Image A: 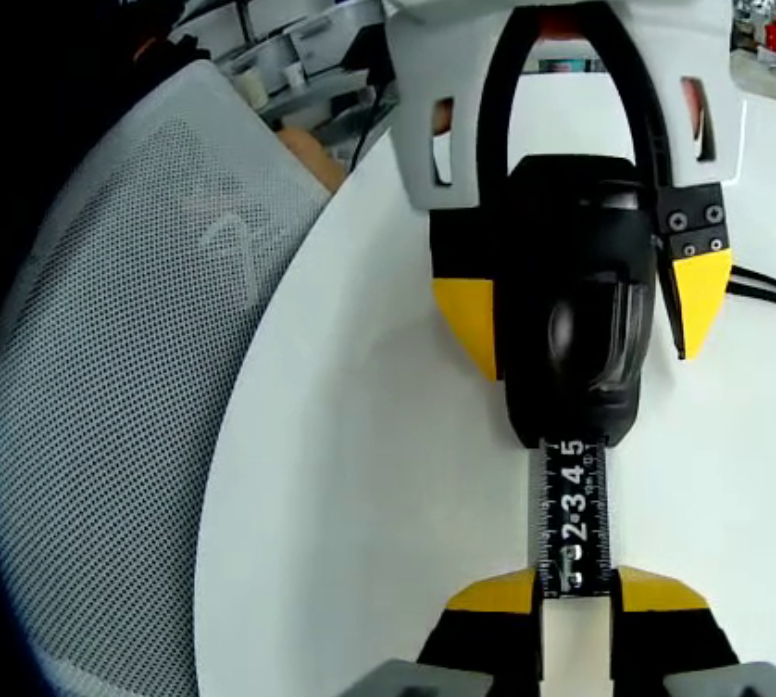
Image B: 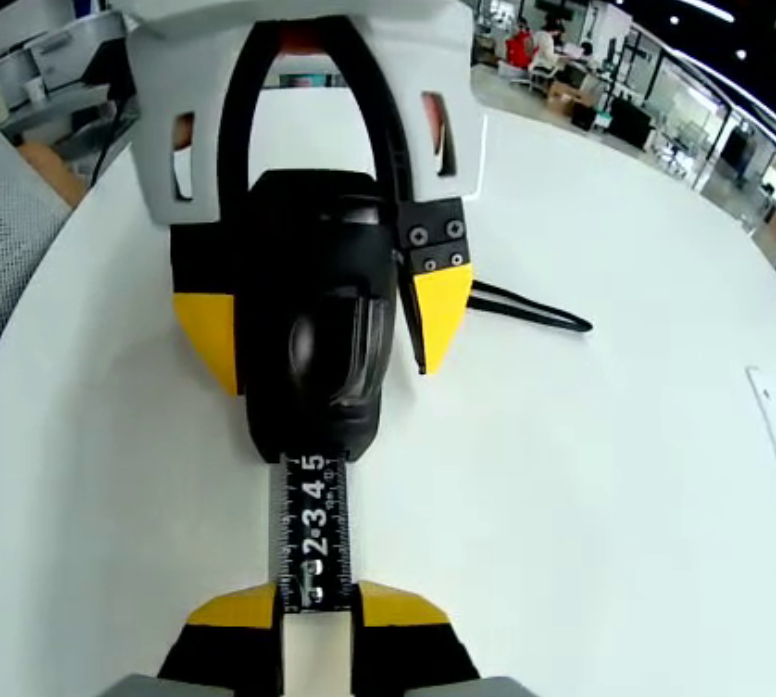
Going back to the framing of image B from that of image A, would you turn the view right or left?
right

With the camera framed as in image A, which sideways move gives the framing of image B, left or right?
right

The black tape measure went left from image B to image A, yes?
no

